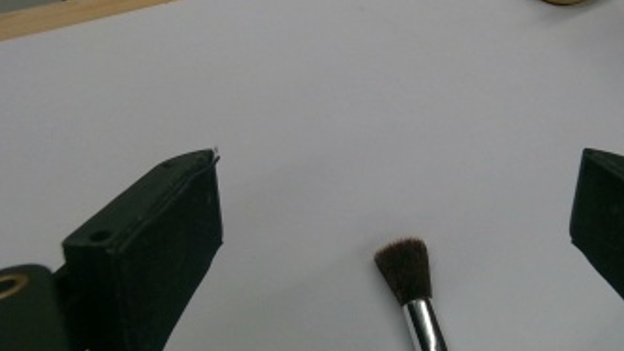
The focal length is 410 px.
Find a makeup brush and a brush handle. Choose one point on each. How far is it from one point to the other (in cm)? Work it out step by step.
Makeup brush: pixel (401, 259), depth ≈ 19.7 cm
Brush handle: pixel (418, 310), depth ≈ 18.4 cm
Gap in the image plane ≈ 2.0 cm
Depth gap = 19.7 − 18.4 = 1.3 cm
Total distance = √(gap in the image plane² + depth gap²) = √(2.0² + 1.3²) = 2.4 cm
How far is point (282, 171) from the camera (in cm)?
24.3
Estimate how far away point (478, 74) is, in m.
0.312
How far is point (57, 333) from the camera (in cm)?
4.9
